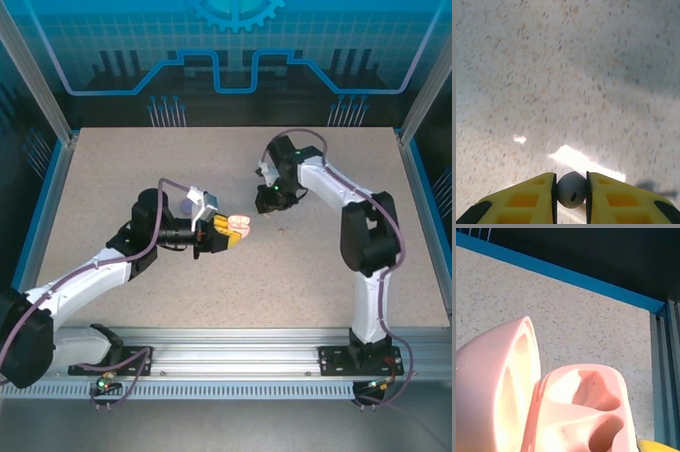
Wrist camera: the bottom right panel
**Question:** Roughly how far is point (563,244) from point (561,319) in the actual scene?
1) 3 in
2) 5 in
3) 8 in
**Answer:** 3)

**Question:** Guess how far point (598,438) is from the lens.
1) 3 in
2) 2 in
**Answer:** 1)

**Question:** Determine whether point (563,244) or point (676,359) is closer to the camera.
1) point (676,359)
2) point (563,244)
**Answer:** 1)

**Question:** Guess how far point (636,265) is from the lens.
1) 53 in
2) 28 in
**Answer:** 2)

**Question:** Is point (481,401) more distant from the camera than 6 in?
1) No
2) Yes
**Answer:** 1)

